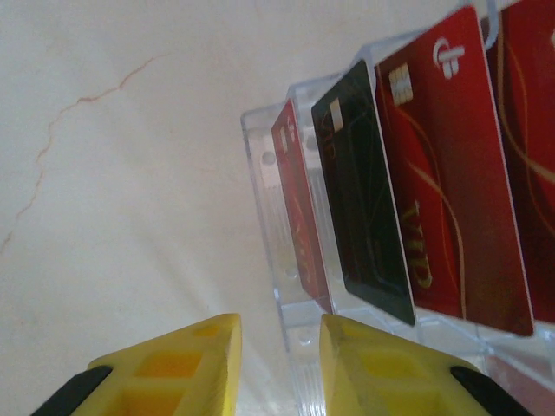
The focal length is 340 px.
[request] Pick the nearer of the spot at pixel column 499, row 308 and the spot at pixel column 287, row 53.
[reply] That's the spot at pixel column 499, row 308.
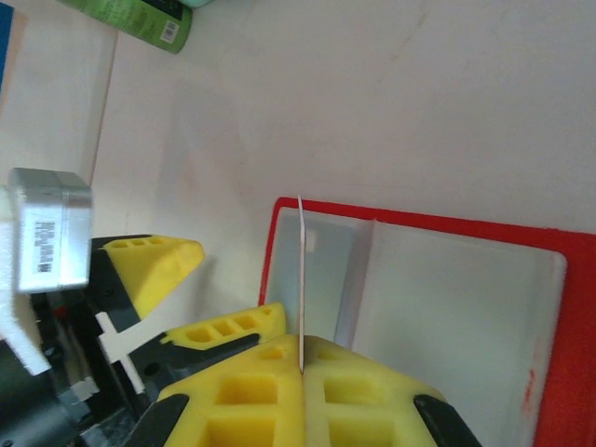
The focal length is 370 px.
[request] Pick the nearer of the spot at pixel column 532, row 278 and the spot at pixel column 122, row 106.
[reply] That's the spot at pixel column 532, row 278.
